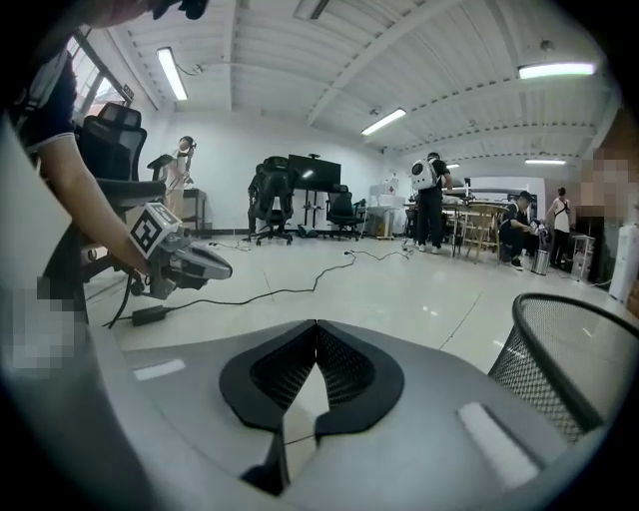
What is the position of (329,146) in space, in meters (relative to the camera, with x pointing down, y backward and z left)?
(-2.704, -3.442, -0.293)

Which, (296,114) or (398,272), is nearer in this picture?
(398,272)

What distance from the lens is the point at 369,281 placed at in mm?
833

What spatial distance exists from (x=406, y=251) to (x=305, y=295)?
184.8 centimetres

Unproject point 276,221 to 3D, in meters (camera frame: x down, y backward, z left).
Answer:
(-0.362, -1.798, 0.525)

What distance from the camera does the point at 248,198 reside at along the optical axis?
291.5 centimetres

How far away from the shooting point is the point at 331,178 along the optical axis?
3.199 metres

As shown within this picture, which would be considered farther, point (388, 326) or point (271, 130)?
point (271, 130)

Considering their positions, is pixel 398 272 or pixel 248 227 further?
pixel 248 227

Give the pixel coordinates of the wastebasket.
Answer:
(564, 360)

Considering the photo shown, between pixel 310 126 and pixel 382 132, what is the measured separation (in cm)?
195.7

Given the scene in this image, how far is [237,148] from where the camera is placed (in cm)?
259.9

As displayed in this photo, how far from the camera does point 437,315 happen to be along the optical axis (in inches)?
18.60

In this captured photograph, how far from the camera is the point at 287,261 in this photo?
1.175 m

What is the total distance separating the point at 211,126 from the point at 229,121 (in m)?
0.407

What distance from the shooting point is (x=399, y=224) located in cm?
477.3

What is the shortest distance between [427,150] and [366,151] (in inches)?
74.10

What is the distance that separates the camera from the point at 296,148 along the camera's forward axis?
3120 millimetres
